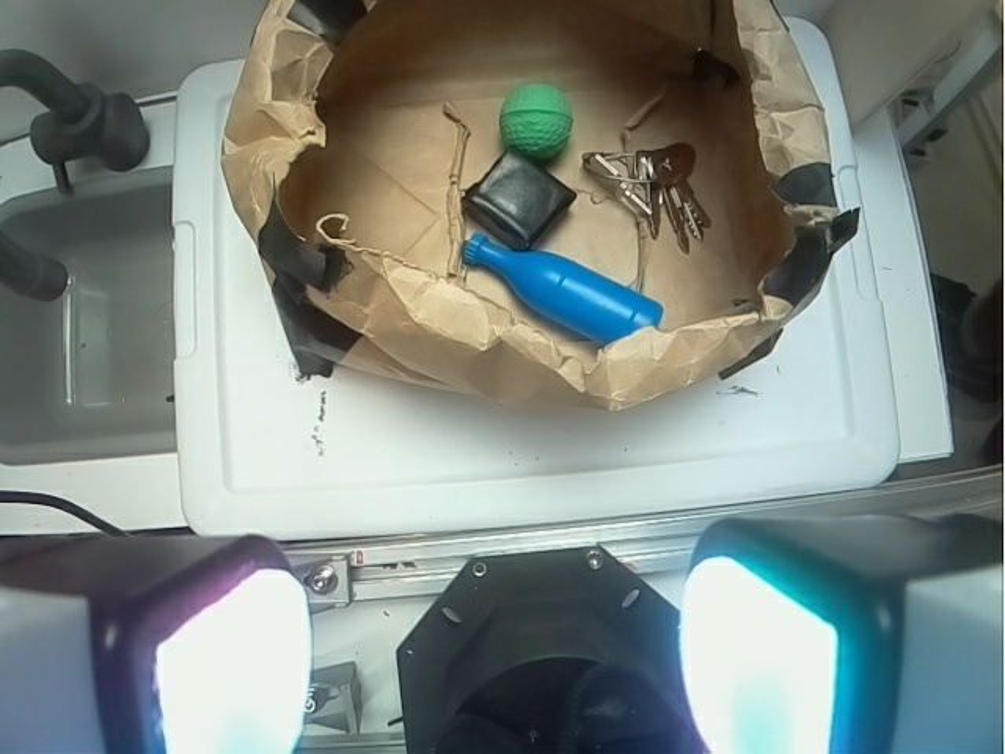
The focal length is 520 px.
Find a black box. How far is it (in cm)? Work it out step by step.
Location: (518, 197)
Opposite edges: (486, 174), (551, 229)
Span in pixels = √((551 - 486)² + (229 - 174)²) = 85 px
True span ≈ 4.6 cm
Distance from the camera = focal length × true span / span in pixels = 520 × 4.6 / 85 = 28.1 cm
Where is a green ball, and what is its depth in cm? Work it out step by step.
Location: (537, 118)
Opposite edges: (536, 84), (536, 161)
Span in pixels = 161 - 84 = 77 px
True span ≈ 4.0 cm
Distance from the camera = focal length × true span / span in pixels = 520 × 4.0 / 77 = 27.0 cm
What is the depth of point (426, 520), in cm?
28.6
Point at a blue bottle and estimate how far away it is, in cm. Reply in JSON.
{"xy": [562, 288], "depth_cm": 27.1}
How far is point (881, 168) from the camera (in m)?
0.299
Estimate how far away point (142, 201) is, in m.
0.329
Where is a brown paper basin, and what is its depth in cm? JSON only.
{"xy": [518, 338], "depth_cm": 17.7}
